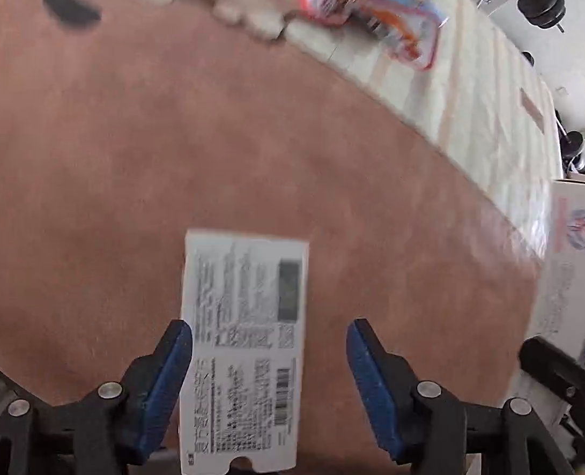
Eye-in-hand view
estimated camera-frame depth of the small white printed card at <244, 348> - 19cm.
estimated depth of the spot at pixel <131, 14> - 19cm.
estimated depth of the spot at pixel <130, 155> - 18cm.
